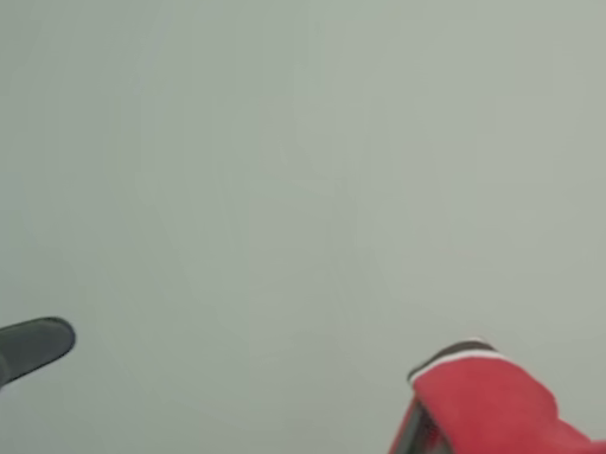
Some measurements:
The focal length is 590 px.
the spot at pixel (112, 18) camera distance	832 mm
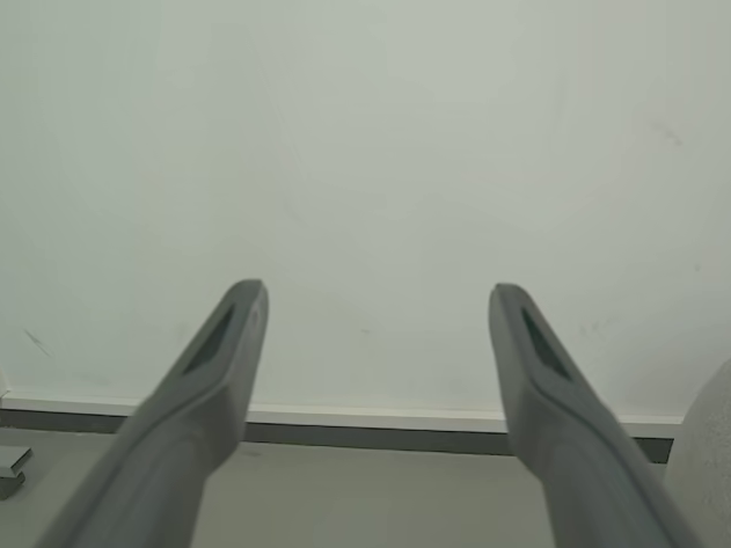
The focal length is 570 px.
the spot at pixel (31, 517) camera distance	801 mm
